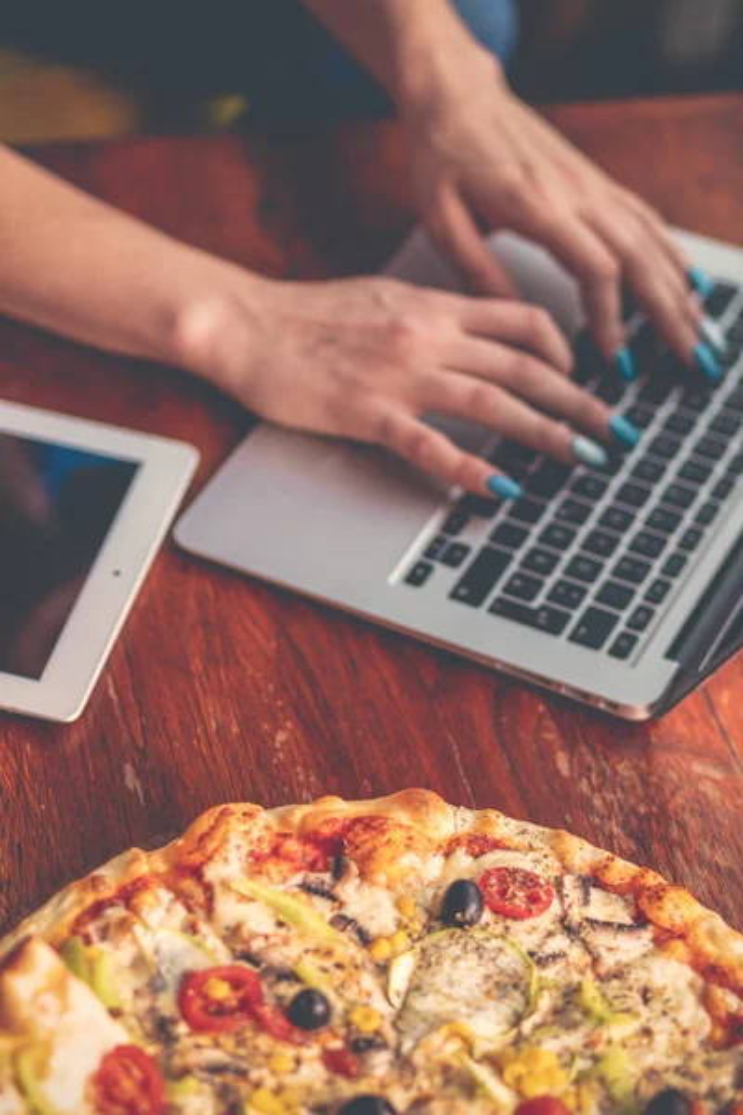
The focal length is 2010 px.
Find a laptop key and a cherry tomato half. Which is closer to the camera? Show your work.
Laptop key: pixel (532, 616), depth ≈ 72.8 cm
Cherry tomato half: pixel (220, 998), depth ≈ 60.6 cm
Comparison: 60.6 < 72.8
Answer: cherry tomato half
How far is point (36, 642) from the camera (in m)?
0.70
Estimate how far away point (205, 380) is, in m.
0.81
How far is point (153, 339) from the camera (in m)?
0.80
